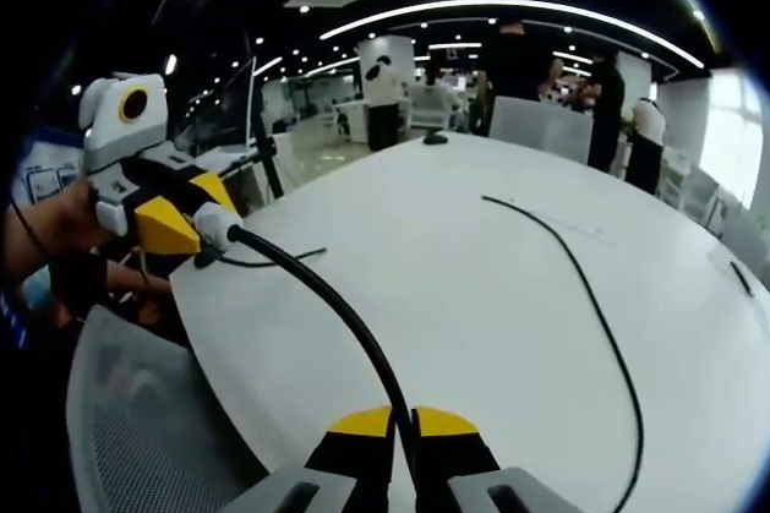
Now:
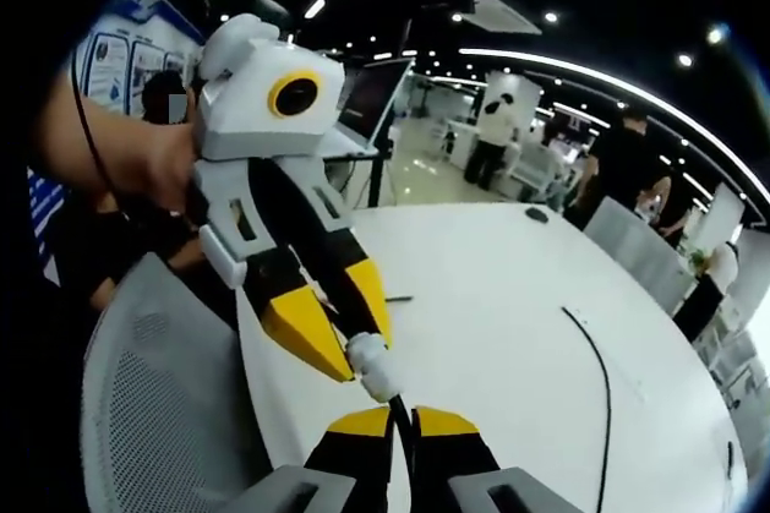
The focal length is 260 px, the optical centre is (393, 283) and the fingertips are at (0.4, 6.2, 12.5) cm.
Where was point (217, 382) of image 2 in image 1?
[183, 397]
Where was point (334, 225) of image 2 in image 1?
[181, 166]
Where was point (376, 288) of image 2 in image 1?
[216, 186]
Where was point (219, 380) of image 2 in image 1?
[186, 397]
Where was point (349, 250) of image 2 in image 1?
[191, 172]
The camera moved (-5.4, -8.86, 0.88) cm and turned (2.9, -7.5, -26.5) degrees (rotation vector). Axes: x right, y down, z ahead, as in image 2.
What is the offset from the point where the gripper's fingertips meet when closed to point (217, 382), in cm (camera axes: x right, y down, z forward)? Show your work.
Same point in image 1: (183, 397)
Lens distortion: too large to triangulate
Estimated depth ≈ 23.3 cm
Right of the camera ≈ -20.3 cm
Down from the camera ≈ 11.5 cm
Offset = (right, down, depth) - fingertips = (-20.3, 11.5, 23.3) - (0.4, 6.2, 12.5) = (-20.7, 5.3, 10.8) cm
Between the fingers? no
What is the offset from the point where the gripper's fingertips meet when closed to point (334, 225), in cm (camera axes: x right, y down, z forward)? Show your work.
Same point in image 1: (181, 166)
Lens distortion: too large to triangulate
Estimated depth ≈ 13.4 cm
Right of the camera = (x - centre x) × depth / focal length = (334 - 393) × 13.4 / 260 = -3.0 cm
Down from the camera = (y - centre y) × depth / focal length = (225 - 283) × 13.4 / 260 = -3.0 cm
Offset = (right, down, depth) - fingertips = (-3.0, -3.0, 13.4) - (0.4, 6.2, 12.5) = (-3.4, -9.2, 0.9) cm
Between the fingers? no
